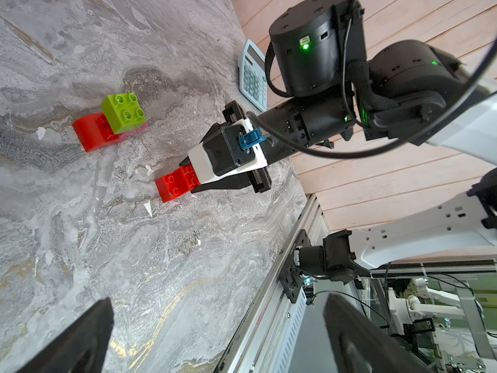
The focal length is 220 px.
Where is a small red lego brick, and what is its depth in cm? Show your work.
Pixel: (175, 183)
Edge pixels: (171, 173), (182, 194)
Apparent size = sqrt((182 - 171)**2 + (194 - 173)**2) = 24 px
Real size ~ 2.9 cm
Depth = focal length * real size / apparent size = 220 * 2.9 / 24 = 26.6 cm
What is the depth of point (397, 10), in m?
0.531
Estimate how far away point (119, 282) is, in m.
0.231
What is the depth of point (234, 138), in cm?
17.3
